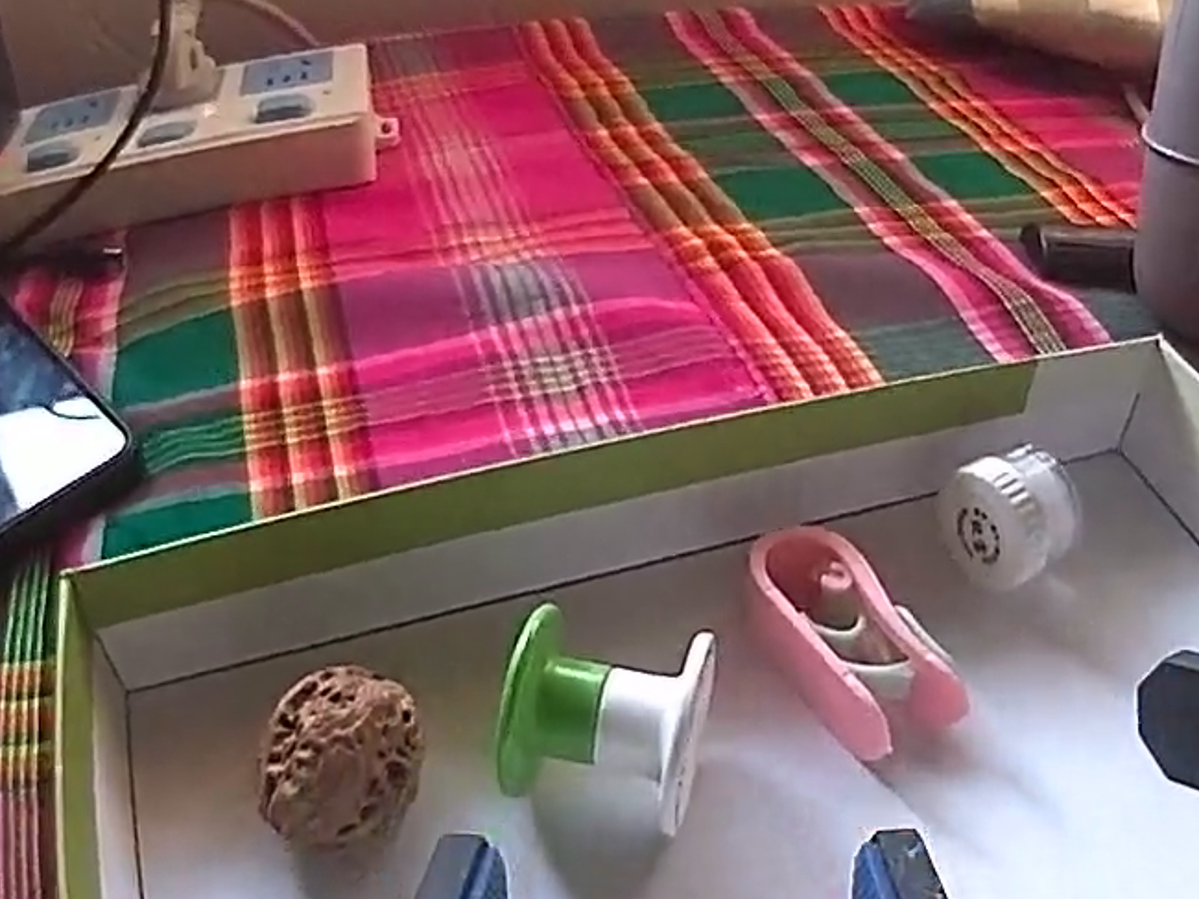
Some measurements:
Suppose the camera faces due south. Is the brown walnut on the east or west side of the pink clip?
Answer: east
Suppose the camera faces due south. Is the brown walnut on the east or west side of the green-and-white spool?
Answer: east
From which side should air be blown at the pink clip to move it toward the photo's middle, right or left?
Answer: right
